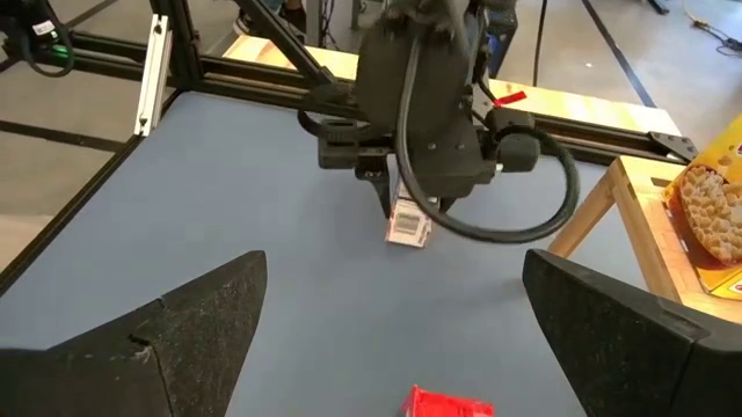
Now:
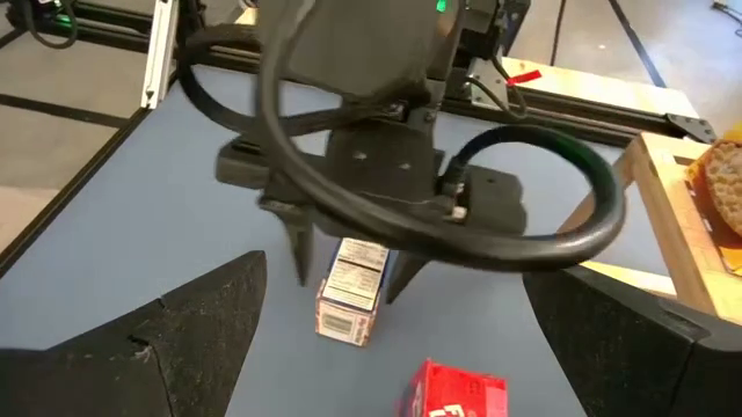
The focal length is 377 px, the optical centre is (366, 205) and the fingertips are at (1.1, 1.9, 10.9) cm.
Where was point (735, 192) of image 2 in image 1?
[708, 215]
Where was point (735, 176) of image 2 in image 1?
[707, 199]
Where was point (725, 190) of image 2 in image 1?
[698, 212]
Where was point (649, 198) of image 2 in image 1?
[629, 219]
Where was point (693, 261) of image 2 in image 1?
[672, 281]
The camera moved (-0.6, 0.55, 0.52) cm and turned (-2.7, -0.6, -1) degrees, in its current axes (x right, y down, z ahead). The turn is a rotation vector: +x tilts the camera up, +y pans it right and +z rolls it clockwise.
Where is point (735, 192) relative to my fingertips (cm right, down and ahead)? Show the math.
Same point in image 1: (708, 215)
Lens distortion: small
With the camera's turn undone = (708, 215) rotated by (2.7, 0.6, 1) degrees = (715, 203)
Parallax in x = 715 - 735 = -20 px
Pixels from centre = 715 - 366 = 349 px
Depth = (focal length * move right - pixels from centre * move ahead) / parallax = (377 * (-0.6) - 349 * 0.52) / (-20) = (-226.2 - 181.48) / (-20) = -407.68 / (-20) = 20.4 cm
Right of the camera ~ 20.2 cm
Down from the camera ~ -0.7 cm
Offset = (right, down, depth) - fingertips = (20.2, -0.7, 20.4) - (1.1, 1.9, 10.9) = (19.1, -2.6, 9.5) cm
Between the fingers? no
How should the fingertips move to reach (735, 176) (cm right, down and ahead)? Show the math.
Same point in image 1: (707, 199)
Lens distortion: small
With the camera's turn undone = (707, 199) rotated by (2.7, 0.6, 1) degrees = (715, 187)
Parallax in x = 715 - 735 = -20 px
Pixels from centre = 715 - 366 = 349 px
Depth = (focal length * move right - pixels from centre * move ahead) / parallax = (377 * (-0.6) - 349 * 0.52) / (-20) = (-226.2 - 181.48) / (-20) = -407.68 / (-20) = 20.4 cm
Right of the camera ~ 20.2 cm
Down from the camera ~ -1.6 cm
Offset = (right, down, depth) - fingertips = (20.2, -1.6, 20.4) - (1.1, 1.9, 10.9) = (19.1, -3.5, 9.5) cm
Between the fingers? no
